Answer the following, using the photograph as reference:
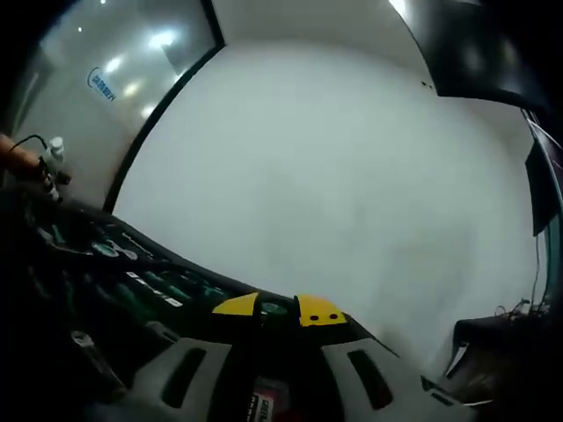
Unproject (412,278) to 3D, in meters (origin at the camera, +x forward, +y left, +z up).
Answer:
(0.561, -0.520, -0.267)

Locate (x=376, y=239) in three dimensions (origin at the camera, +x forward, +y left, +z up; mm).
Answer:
(619, -356, -108)

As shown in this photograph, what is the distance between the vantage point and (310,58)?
3.038ft

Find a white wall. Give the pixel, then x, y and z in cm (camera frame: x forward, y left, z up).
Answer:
(334, 176), at (69.4, -21.3, 13.3)

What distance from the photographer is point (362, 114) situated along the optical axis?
0.770m

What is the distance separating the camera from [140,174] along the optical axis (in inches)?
30.59

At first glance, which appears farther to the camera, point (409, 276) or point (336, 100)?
point (336, 100)

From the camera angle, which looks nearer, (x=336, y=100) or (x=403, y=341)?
(x=403, y=341)

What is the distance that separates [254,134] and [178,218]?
1.618ft

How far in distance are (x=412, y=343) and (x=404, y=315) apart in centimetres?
16.9

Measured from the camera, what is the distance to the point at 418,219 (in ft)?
2.027

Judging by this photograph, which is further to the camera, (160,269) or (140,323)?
(160,269)

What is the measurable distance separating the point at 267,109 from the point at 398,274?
3.028 feet

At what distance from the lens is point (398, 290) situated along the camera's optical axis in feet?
1.826

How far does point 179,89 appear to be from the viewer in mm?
930

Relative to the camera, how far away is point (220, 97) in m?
0.866

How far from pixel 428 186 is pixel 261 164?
76.5 cm

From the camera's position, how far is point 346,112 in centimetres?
77.6

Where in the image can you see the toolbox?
(53, 325)
